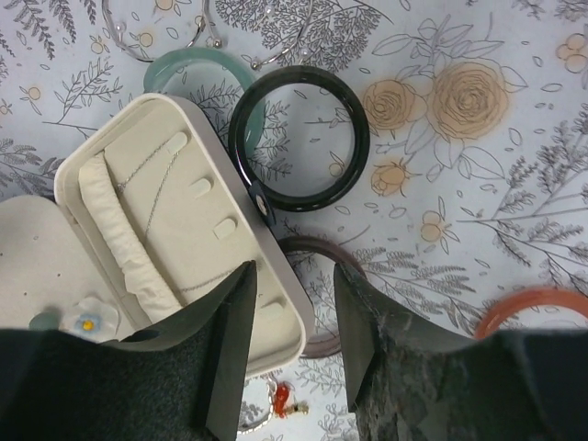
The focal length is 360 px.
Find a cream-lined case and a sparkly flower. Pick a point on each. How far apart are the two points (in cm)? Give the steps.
Cream-lined case: pixel (162, 220), depth ≈ 20.5 cm
Sparkly flower: pixel (93, 321), depth ≈ 20.6 cm
Gap across the image ≈ 7.2 cm
Depth gap = 20.6 - 20.5 = 0.1 cm
Distance = √(gap across the image² + depth gap²) = √(7.2² + 0.1²) = 7.2 cm
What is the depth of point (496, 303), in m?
0.20
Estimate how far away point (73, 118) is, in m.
0.23
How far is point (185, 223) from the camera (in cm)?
20.0
